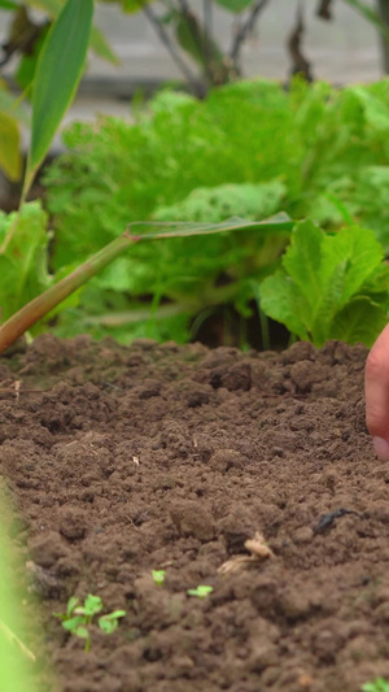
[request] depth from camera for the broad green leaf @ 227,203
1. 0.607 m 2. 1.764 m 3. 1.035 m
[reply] 3
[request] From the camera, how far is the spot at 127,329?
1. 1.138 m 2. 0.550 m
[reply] 1
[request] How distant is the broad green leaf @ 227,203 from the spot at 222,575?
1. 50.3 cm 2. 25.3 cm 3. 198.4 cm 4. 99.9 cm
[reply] 1
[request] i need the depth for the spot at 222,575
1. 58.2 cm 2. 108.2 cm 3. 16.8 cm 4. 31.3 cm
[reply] 1
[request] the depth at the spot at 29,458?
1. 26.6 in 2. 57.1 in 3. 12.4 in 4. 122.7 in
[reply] 1
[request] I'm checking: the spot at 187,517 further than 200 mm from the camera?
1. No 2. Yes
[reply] 2
